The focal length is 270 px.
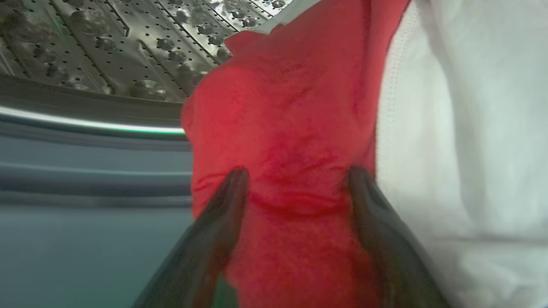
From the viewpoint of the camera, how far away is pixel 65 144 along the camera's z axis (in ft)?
0.346

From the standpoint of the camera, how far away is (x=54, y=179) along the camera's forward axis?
0.326 ft

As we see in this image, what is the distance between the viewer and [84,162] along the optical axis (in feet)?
0.348

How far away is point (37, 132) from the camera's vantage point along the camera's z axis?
102 millimetres

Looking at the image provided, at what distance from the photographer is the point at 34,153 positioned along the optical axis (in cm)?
9.9

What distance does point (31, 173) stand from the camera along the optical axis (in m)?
0.096
